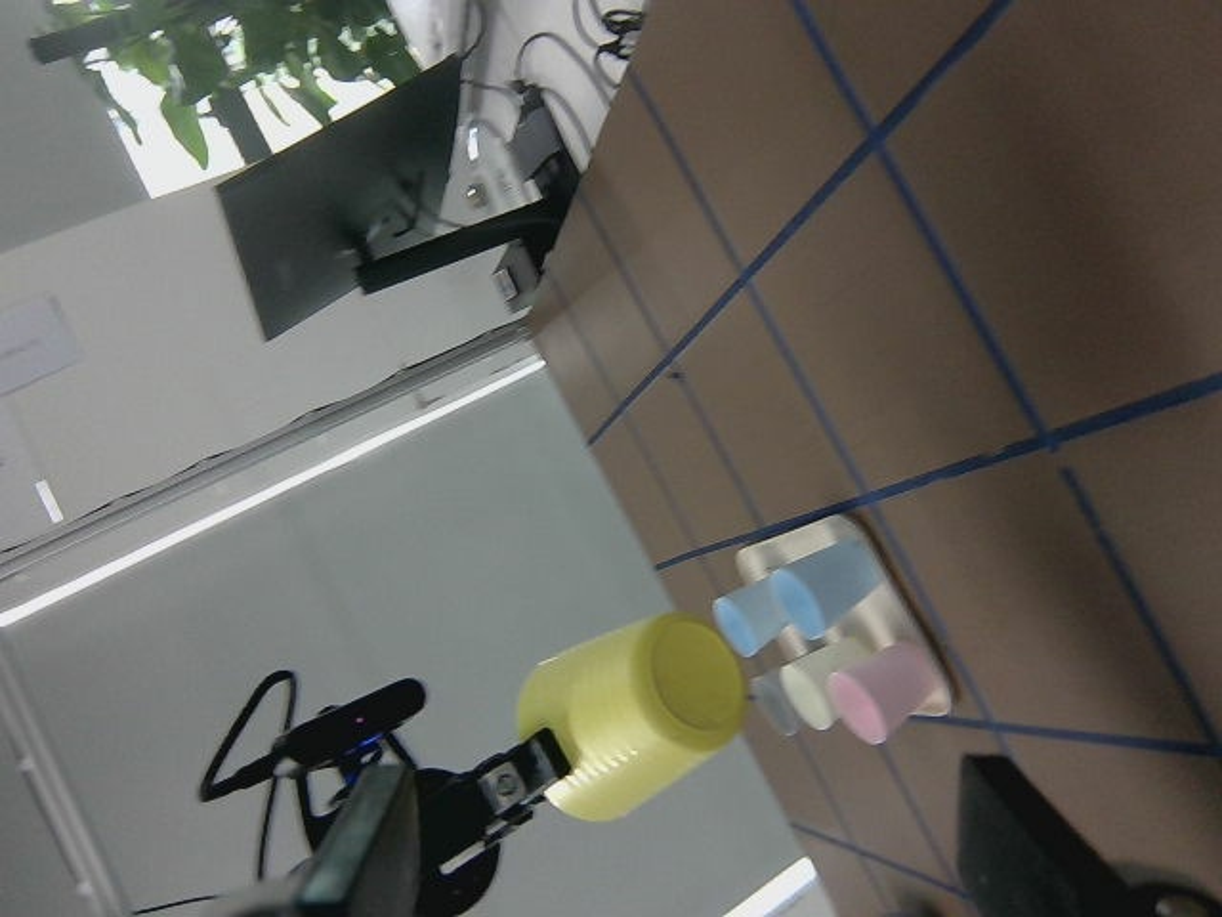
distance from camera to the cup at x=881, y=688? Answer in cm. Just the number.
83.0

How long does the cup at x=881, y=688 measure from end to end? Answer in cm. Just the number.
10.5

